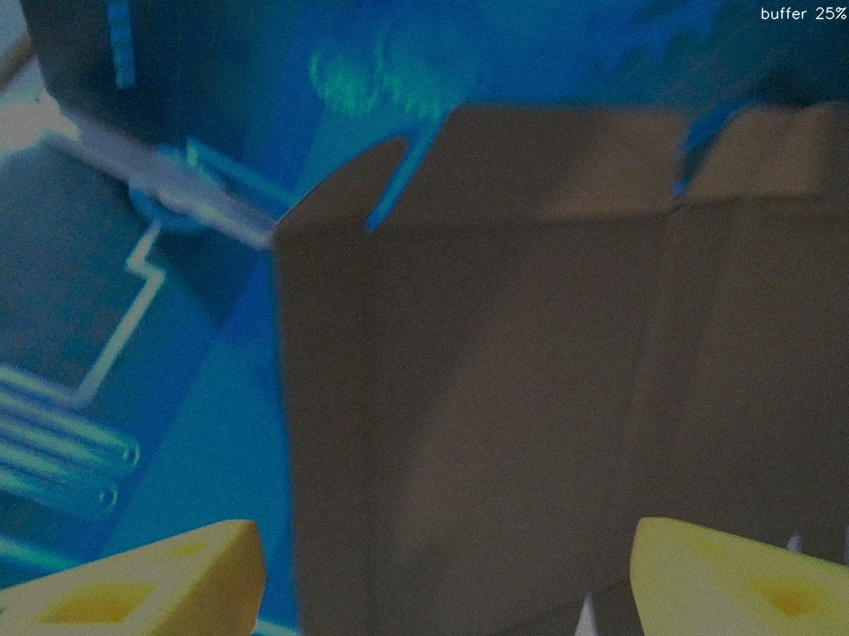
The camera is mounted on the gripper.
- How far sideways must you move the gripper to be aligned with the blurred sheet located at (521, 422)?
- Right by 0.037 m.
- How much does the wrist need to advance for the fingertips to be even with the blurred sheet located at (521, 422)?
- Approximately 0.151 m.
